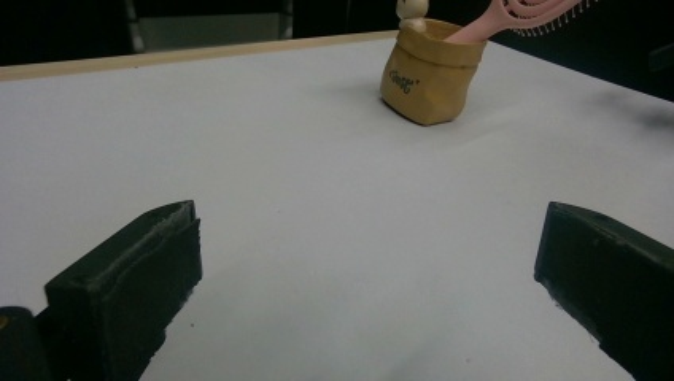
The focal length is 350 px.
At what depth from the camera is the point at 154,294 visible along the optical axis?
69mm

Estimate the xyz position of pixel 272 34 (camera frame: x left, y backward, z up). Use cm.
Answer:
(34.9, -186.6, 85.0)

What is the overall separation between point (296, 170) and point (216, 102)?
0.12 metres

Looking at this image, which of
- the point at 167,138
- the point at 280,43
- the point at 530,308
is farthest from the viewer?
the point at 280,43

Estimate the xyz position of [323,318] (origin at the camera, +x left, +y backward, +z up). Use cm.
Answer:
(0.6, -16.1, -6.0)

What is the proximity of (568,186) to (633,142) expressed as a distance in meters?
0.17

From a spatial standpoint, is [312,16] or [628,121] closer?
[628,121]

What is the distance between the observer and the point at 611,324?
6.8 cm

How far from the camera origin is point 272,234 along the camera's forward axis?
19.6 cm

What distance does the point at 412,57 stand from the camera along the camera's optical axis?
0.30m

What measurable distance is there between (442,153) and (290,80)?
18.1cm

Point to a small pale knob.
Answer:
(412, 8)

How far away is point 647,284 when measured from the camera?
6.2 centimetres

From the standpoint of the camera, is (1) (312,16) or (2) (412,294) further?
(1) (312,16)

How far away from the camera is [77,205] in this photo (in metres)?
0.19

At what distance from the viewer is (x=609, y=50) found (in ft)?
1.98

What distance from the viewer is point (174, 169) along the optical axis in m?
0.23

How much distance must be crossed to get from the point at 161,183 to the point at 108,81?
164mm
